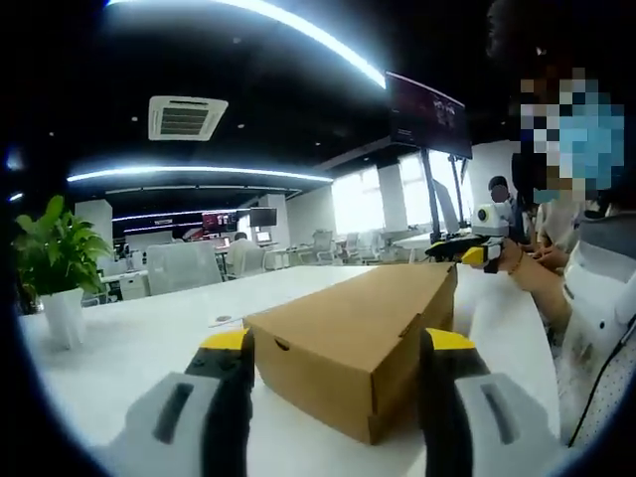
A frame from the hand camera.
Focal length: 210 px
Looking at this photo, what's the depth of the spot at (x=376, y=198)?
196.8 inches
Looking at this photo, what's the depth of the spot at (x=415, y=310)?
6.7 inches
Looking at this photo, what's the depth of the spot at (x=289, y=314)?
8.1 inches
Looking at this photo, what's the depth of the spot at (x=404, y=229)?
181.5 inches
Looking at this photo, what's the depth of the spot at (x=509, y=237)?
12.3 inches
